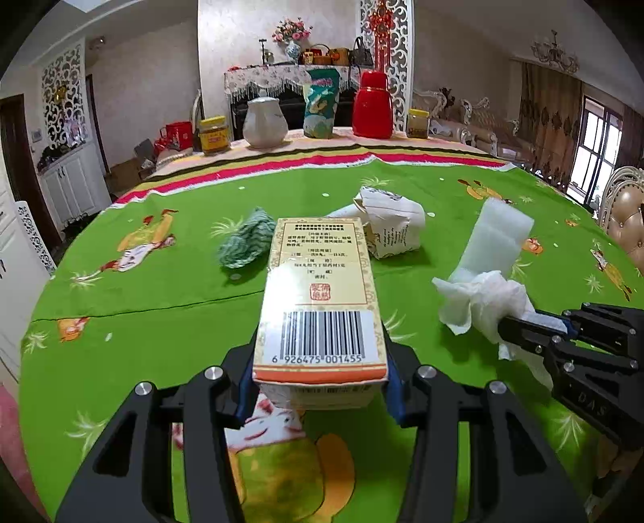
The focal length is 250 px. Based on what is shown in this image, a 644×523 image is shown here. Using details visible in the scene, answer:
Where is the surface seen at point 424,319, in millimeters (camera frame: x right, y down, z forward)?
(85, 45, 188)

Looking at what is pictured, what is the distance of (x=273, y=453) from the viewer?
11.1cm

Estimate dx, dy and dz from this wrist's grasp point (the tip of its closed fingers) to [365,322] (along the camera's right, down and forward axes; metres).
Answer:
(0.018, -0.011, -0.032)

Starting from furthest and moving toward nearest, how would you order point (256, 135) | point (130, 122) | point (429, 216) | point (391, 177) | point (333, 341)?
point (130, 122), point (256, 135), point (391, 177), point (429, 216), point (333, 341)

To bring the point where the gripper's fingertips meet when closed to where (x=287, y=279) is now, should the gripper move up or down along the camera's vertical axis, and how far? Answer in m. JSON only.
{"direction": "up", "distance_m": 0.028}

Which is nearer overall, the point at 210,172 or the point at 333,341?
the point at 333,341

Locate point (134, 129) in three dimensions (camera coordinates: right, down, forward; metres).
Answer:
(-2.752, -1.991, 2.454)

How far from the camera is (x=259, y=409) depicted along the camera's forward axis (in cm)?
13.4

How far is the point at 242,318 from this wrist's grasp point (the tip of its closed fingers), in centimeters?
8.8

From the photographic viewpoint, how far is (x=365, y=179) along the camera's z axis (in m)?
0.42

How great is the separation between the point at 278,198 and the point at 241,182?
111mm

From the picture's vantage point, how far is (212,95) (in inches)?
74.45

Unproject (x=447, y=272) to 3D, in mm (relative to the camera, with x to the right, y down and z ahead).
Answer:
(129, 8, 230)

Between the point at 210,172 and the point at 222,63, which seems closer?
the point at 210,172

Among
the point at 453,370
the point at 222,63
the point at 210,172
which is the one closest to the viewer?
the point at 453,370

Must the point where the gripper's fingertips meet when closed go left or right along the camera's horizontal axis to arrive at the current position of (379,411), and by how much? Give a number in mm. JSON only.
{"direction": "right", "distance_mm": 36}

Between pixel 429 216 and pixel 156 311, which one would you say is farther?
pixel 429 216

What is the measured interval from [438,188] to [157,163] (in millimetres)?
2756

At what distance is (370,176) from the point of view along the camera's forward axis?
431 mm

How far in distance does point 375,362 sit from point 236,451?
106 mm

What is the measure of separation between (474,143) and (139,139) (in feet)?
16.44

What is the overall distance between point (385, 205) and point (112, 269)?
33.9cm

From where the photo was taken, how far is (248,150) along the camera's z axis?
612mm

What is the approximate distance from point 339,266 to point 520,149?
513.7cm

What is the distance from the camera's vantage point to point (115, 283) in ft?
0.72

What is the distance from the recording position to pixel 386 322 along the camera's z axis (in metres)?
0.19

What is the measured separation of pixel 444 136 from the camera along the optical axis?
240.0 cm
